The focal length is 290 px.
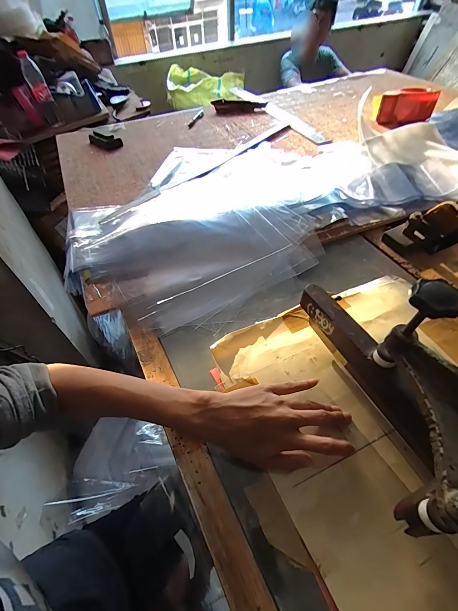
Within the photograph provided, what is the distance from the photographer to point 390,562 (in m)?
0.237

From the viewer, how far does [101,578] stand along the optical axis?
0.353 metres

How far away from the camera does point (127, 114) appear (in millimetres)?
1358

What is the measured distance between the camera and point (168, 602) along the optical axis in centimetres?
43.5

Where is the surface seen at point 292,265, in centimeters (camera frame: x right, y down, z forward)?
(10.2, -6.0, 48.0)

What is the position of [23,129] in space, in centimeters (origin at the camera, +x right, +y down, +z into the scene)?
(-79.0, -66.6, 116.4)

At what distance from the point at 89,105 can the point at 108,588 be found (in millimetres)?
1513

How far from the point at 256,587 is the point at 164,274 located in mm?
383

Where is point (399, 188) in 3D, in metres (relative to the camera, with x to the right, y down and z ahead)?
(0.327, -0.220, 0.589)

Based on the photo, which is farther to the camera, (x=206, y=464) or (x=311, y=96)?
(x=311, y=96)

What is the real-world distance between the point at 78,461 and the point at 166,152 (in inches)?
42.18

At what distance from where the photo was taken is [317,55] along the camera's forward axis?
2.201 m

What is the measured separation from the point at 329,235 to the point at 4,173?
3.559ft

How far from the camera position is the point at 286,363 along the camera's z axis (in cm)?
36.8

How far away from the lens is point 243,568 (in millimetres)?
235

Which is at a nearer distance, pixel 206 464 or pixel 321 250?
pixel 206 464

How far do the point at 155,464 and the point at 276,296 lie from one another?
2.975 ft

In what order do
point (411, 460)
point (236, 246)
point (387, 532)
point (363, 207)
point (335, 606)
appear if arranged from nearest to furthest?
point (335, 606)
point (387, 532)
point (411, 460)
point (236, 246)
point (363, 207)

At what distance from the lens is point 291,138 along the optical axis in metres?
0.796

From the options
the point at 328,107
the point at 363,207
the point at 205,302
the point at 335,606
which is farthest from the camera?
the point at 328,107

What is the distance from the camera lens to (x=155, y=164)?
0.729 m
